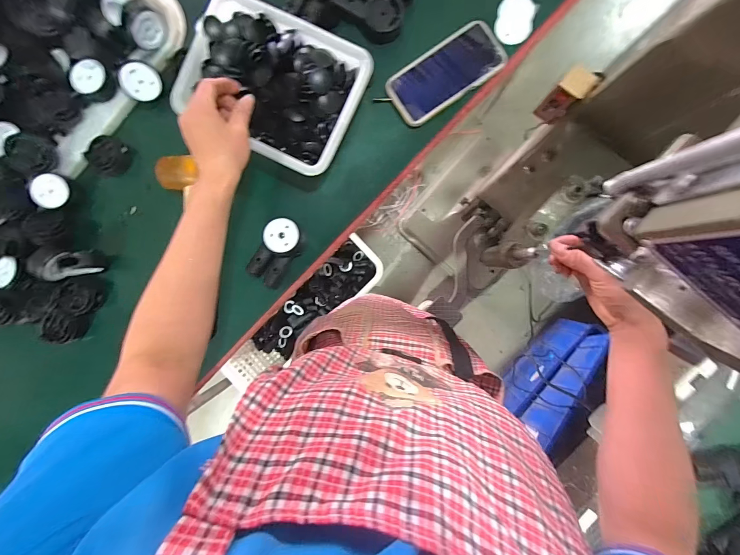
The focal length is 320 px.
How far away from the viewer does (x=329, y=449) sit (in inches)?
7.91

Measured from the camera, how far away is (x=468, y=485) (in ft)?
0.632

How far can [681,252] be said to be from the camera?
169mm

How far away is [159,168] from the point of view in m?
0.468

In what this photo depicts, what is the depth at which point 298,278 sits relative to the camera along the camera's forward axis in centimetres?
51.2

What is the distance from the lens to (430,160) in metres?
1.381

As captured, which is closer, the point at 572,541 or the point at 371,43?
the point at 572,541

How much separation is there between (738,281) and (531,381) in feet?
3.830

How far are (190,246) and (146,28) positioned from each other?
358 mm

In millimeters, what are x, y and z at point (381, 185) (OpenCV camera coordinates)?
(19, -143, 500)

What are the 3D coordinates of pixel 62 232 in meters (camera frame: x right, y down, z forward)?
(-0.482, -0.071, 0.503)

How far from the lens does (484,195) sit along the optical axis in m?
1.097

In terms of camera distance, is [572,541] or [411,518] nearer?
[411,518]

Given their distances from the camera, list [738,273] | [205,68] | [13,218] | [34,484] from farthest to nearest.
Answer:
[13,218] > [205,68] > [34,484] > [738,273]

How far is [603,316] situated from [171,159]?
2.017 feet

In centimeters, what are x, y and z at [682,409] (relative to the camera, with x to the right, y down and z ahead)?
(54.5, 23.0, 56.2)

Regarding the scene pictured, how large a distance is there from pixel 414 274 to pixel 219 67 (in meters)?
1.069

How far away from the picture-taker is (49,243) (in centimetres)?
48.9

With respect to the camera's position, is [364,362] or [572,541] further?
[364,362]

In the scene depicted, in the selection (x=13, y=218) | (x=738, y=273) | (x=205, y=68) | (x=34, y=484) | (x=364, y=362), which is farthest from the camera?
(x=13, y=218)

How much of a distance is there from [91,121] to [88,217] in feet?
0.501

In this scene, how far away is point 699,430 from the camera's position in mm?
567

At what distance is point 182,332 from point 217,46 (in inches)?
15.67
